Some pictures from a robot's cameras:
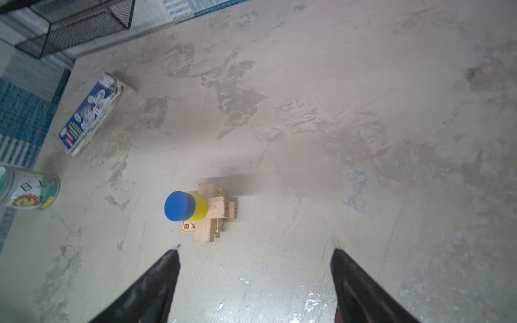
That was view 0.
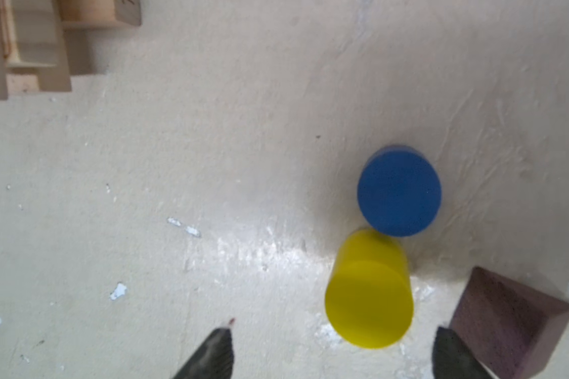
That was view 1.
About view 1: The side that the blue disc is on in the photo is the right.
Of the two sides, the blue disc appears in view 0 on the left.
